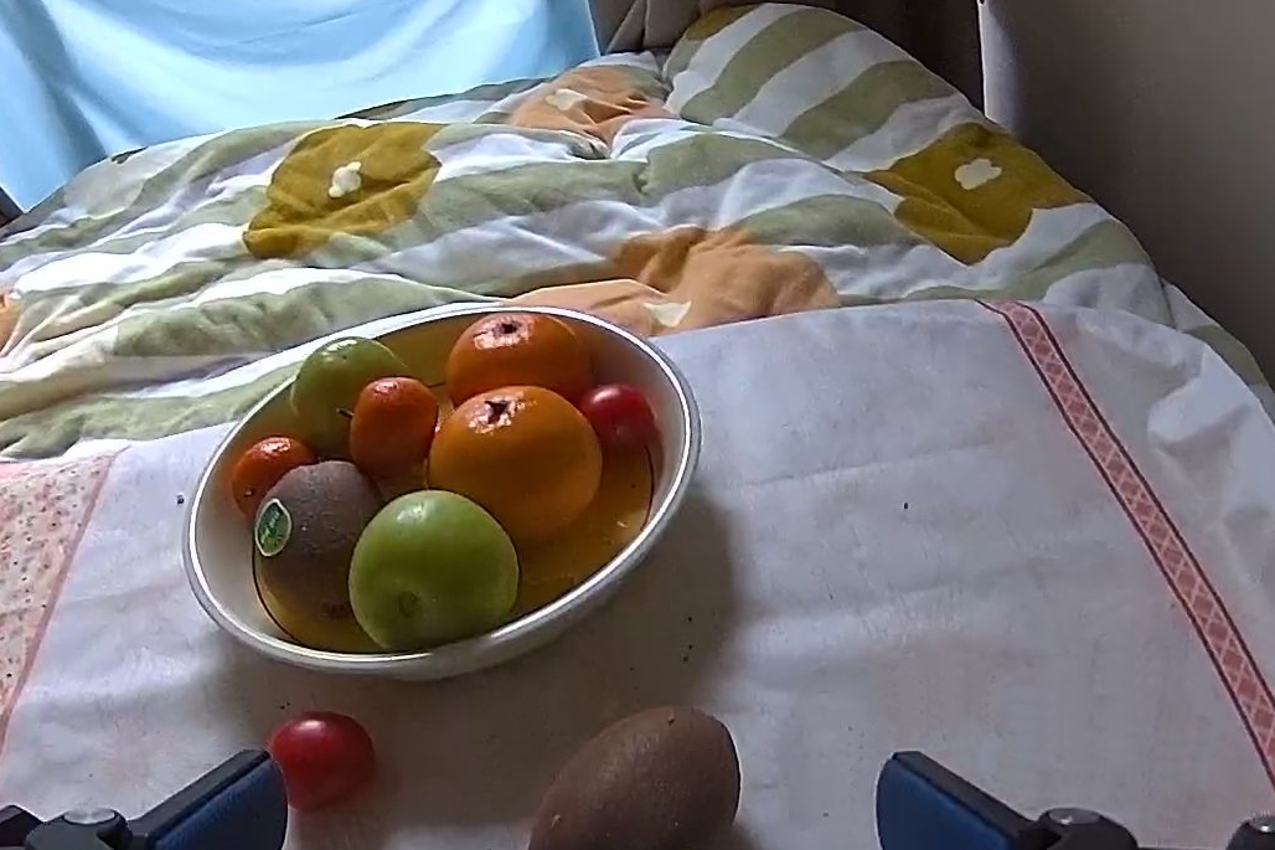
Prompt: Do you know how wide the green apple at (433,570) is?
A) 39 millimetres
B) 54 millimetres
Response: B

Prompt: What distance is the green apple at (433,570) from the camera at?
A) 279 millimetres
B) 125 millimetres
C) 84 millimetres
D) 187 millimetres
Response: A

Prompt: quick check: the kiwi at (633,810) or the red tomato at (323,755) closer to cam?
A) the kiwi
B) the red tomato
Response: A

